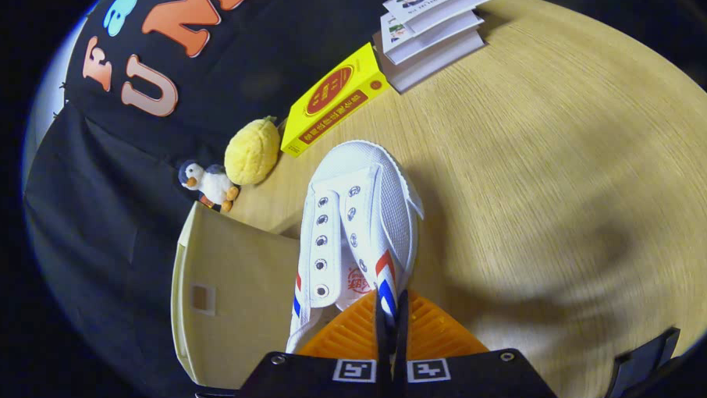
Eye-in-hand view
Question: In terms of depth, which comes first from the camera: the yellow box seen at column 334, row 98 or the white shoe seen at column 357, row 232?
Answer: The white shoe.

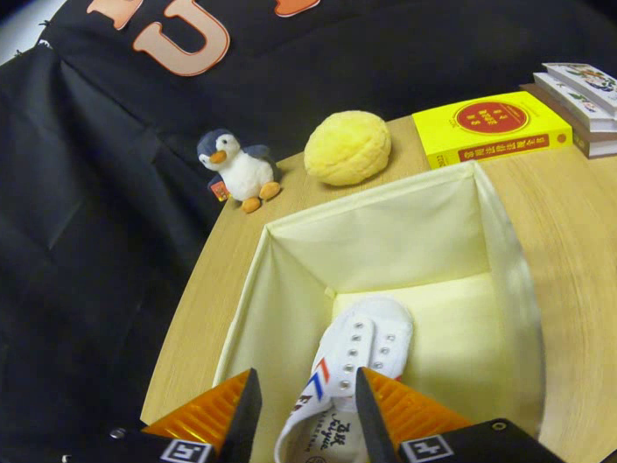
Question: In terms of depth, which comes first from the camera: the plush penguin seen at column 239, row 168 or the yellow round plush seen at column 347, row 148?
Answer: The yellow round plush.

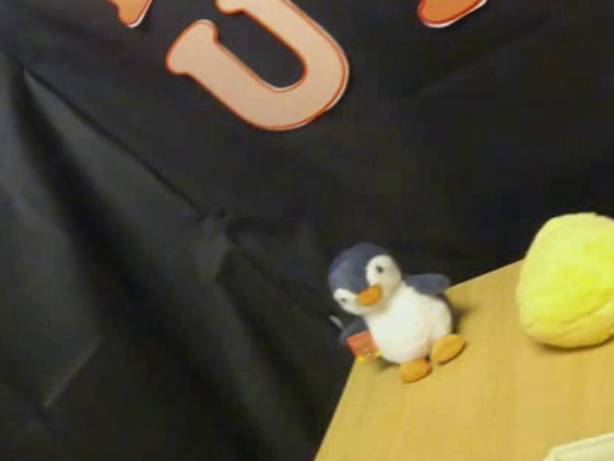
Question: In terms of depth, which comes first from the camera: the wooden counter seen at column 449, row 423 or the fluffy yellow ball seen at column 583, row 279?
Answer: The fluffy yellow ball.

